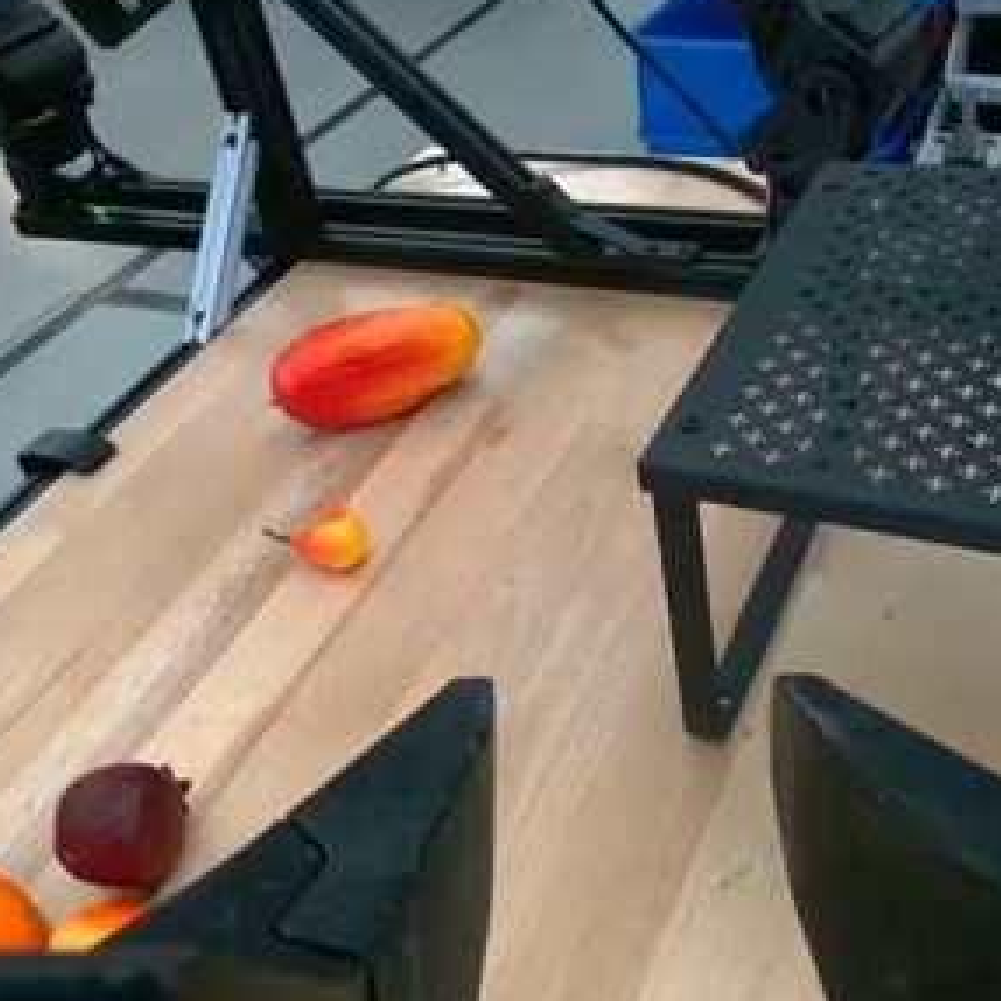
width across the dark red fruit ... 2 inches.
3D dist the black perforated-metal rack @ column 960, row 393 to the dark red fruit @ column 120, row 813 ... 13 inches.
